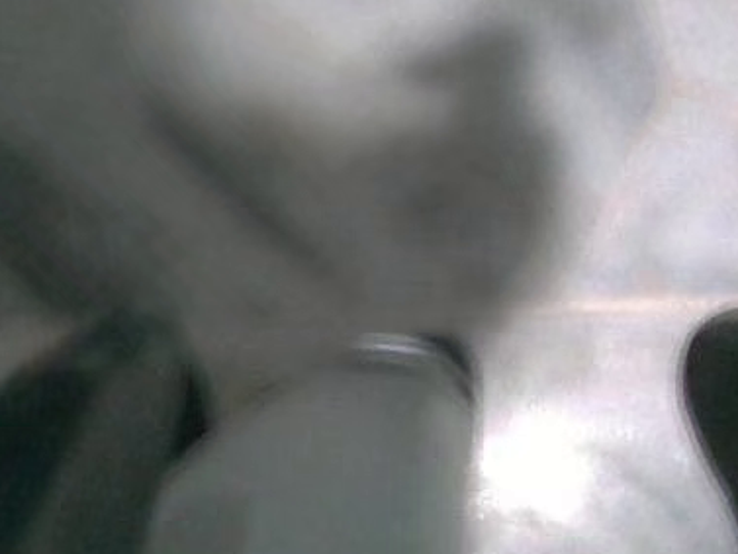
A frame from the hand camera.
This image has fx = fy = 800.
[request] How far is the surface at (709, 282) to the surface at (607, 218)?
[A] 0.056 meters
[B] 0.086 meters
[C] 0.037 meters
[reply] B
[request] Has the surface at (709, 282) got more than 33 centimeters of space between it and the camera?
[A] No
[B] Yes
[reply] B
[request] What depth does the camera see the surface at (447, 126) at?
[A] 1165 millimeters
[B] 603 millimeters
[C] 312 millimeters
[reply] B
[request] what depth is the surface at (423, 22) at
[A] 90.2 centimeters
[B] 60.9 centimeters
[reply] B
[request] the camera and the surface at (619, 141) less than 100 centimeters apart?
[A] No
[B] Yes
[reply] B
